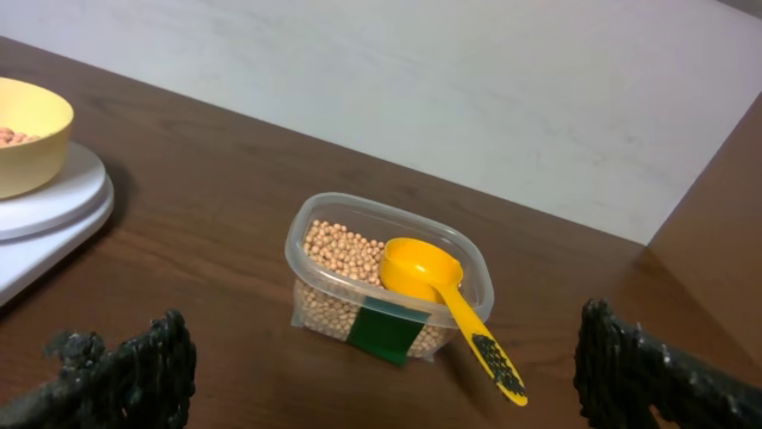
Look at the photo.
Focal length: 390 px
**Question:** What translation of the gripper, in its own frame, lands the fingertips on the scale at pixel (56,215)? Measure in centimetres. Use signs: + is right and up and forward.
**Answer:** [-22.3, -4.0, 16.6]

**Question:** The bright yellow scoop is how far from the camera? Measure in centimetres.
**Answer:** 28.6

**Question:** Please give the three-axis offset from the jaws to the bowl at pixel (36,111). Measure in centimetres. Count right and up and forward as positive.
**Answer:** [-26.7, 1.9, 22.9]

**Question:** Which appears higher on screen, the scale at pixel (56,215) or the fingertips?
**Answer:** The scale at pixel (56,215)

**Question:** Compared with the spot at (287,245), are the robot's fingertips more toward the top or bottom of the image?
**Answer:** Bottom

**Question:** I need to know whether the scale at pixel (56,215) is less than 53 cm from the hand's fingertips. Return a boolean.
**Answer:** True

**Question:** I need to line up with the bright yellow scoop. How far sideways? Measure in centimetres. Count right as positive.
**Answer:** 3.2

